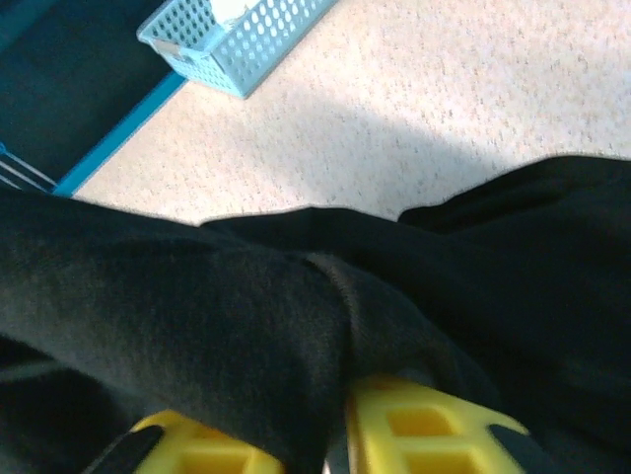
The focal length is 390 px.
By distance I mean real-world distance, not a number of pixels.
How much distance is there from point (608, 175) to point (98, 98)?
69.2 centimetres

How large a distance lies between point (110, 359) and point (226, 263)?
2.4cm

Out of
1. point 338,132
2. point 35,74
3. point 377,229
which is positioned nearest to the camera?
point 377,229

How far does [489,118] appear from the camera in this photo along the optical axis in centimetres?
35.8

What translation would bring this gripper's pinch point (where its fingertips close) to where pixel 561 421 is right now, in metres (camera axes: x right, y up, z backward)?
(0.121, -0.056, -0.098)

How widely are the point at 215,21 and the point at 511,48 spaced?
0.47 meters

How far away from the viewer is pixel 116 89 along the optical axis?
25.07 inches

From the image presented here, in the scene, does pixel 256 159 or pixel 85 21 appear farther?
pixel 85 21

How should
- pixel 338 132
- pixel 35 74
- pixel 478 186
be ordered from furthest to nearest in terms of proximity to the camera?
pixel 35 74
pixel 338 132
pixel 478 186

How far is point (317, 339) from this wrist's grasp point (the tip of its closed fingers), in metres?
0.03

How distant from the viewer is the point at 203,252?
0.07 m

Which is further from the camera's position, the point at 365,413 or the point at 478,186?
the point at 478,186

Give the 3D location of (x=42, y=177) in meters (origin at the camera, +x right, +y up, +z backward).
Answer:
(-0.452, 0.105, -0.629)

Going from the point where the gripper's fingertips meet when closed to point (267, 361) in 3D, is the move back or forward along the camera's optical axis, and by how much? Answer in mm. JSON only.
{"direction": "back", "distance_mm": 29}

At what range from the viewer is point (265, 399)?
0.06m

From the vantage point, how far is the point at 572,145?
313 millimetres

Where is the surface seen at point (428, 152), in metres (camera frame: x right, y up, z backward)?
(0.106, 0.084, -0.366)

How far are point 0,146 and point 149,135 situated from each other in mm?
221

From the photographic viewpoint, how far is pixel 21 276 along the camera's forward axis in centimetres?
6.2

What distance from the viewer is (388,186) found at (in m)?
0.37

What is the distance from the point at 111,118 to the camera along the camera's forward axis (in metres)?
0.65

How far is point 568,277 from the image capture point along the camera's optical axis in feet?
0.71

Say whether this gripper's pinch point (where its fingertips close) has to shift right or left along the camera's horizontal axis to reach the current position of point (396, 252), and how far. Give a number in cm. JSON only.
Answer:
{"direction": "right", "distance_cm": 4.6}

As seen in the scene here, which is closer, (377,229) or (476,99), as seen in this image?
(377,229)

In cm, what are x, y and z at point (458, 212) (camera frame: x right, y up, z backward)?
(10.9, 2.2, -29.6)

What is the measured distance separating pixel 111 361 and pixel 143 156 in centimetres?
57.0
